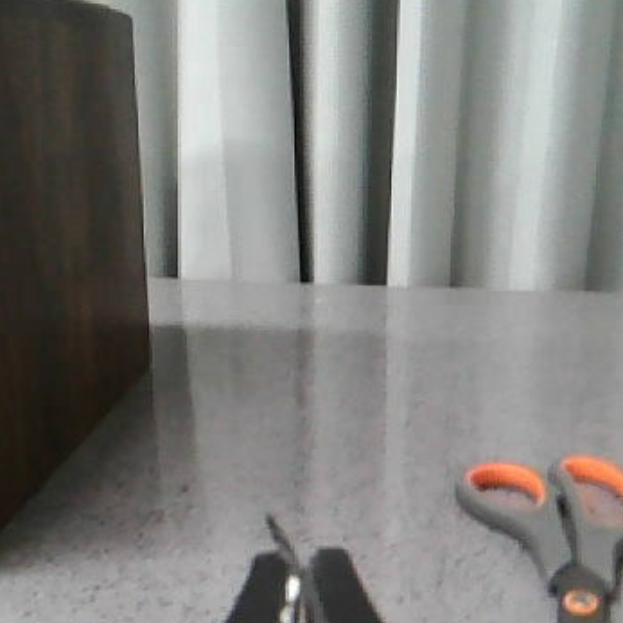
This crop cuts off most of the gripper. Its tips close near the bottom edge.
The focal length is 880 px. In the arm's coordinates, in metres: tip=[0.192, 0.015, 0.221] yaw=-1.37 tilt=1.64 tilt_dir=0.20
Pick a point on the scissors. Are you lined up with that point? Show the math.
Scissors: pixel (580, 517)
Where the gripper would land, going straight down: below the image
Gap right in the image ≈ 0.102 m
Gap up in the image ≈ 0.209 m
Image right, in the arm's axes = (cos(yaw), sin(yaw)) = (cos(-1.37), sin(-1.37)) = (0.199, -0.980)
Image up, in the arm's axes = (-sin(yaw), cos(yaw)) = (0.980, 0.199)
Move = gap right * image right + gap up * image up = 0.102 * (0.199, -0.980) + 0.209 * (0.980, 0.199) = (0.225, -0.058) m
Goal = tip + move = (0.192, 0.015) + (0.225, -0.058) = (0.417, -0.043) m
Distance to move = sqrt(0.225^2 + (-0.058)^2) = 0.232 m
Lined up (within 0.02 m)? 0.232 >= 0.02, so no
